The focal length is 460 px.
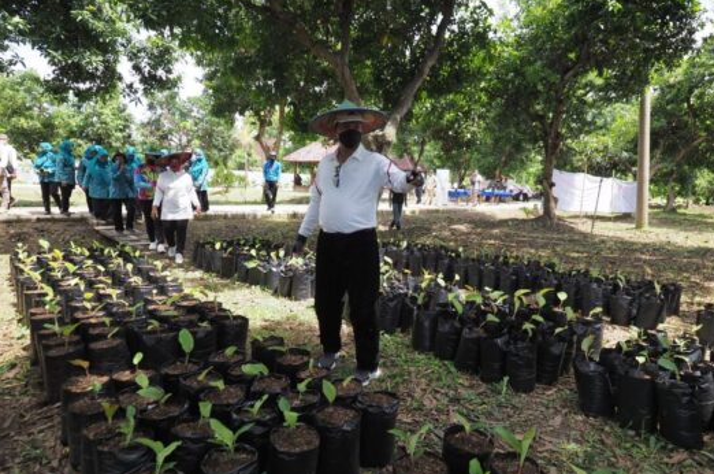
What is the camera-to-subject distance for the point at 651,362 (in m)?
3.22

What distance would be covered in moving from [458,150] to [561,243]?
16.7 meters

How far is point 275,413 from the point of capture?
2447mm

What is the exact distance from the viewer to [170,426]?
237 cm

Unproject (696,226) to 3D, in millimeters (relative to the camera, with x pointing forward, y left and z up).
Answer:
(14924, -11275, 328)

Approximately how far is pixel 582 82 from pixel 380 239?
7683mm

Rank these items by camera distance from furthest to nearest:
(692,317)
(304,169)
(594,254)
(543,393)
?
(304,169) > (594,254) > (692,317) > (543,393)

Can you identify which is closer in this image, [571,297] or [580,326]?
[580,326]

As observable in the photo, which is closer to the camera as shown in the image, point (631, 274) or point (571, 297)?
point (571, 297)

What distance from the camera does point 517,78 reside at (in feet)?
40.8

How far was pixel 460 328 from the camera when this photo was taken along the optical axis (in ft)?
13.3

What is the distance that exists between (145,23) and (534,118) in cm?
1046

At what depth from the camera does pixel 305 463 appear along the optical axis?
2.11 metres

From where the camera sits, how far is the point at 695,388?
2874 mm

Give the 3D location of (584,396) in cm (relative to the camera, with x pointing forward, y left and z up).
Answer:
(323, -163, -114)

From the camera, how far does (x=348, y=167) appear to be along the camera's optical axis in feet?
10.8

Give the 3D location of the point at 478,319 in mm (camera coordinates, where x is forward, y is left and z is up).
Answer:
(4214, -1125, -767)

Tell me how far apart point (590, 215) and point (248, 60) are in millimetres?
15659

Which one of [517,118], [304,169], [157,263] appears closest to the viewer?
[157,263]

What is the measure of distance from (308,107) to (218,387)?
9838 mm

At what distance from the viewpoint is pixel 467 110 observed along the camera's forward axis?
16.2 m

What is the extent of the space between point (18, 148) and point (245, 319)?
93.7ft

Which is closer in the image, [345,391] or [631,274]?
[345,391]
